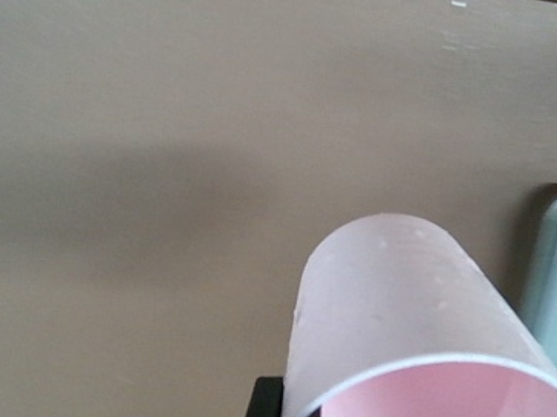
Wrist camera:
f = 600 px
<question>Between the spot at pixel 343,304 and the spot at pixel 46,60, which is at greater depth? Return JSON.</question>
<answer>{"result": "spot at pixel 46,60"}</answer>
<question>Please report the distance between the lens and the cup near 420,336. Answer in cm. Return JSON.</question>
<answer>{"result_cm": 12.0}</answer>
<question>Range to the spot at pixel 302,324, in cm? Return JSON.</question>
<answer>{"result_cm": 15.7}</answer>
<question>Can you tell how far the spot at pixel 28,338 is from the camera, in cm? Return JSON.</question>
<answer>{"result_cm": 37.9}</answer>
